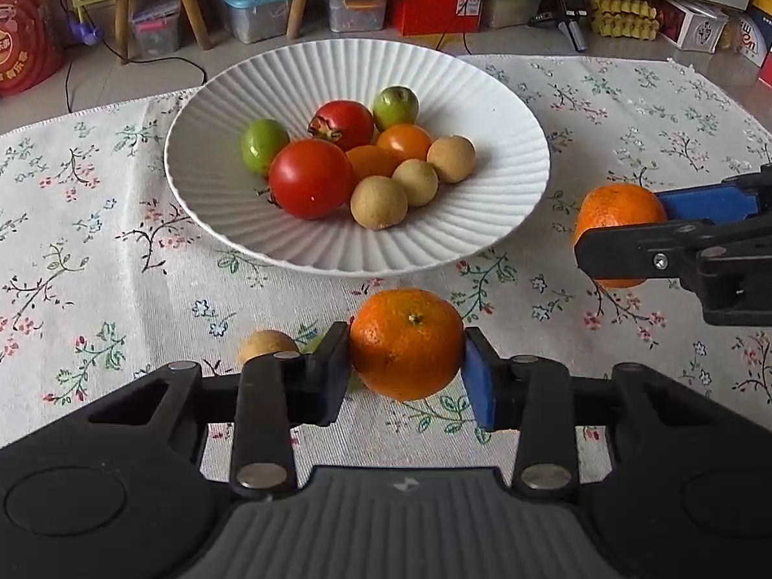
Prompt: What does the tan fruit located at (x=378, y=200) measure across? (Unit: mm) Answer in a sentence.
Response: The span of the tan fruit located at (x=378, y=200) from edge to edge is 27 mm.

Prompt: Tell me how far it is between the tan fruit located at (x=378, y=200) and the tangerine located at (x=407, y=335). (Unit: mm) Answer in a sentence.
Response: Going straight from the tan fruit located at (x=378, y=200) to the tangerine located at (x=407, y=335) covers 95 mm.

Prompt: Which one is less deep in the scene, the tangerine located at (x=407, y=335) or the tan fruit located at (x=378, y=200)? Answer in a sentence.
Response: Looking at the tangerine located at (x=407, y=335) and the tan fruit located at (x=378, y=200), what sits nearer the lens is the tangerine.

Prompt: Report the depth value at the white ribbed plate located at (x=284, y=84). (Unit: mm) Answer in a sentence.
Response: The white ribbed plate located at (x=284, y=84) has a depth from the camera of 298 mm.

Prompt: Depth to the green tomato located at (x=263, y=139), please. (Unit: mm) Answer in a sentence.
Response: The depth of the green tomato located at (x=263, y=139) is 240 mm.

